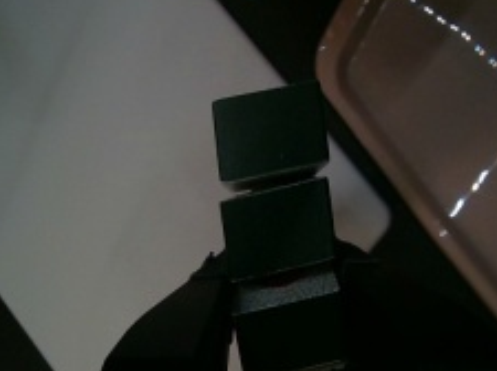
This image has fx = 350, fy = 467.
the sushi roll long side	3 centimeters
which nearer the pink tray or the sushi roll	the sushi roll
